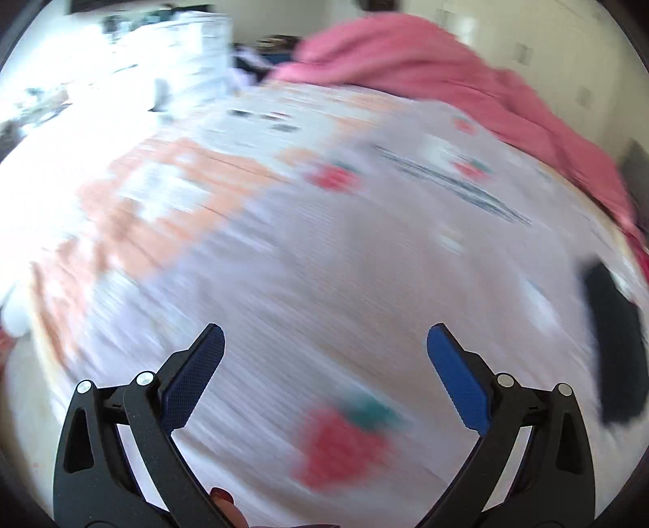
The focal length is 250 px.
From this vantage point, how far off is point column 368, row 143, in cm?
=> 35.1 cm
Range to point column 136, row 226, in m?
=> 0.211 m
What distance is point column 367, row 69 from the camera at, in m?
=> 0.604 m
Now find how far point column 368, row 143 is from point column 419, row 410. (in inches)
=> 13.8 in
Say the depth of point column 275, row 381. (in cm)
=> 13.8 cm
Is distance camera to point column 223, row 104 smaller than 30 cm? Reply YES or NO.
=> NO
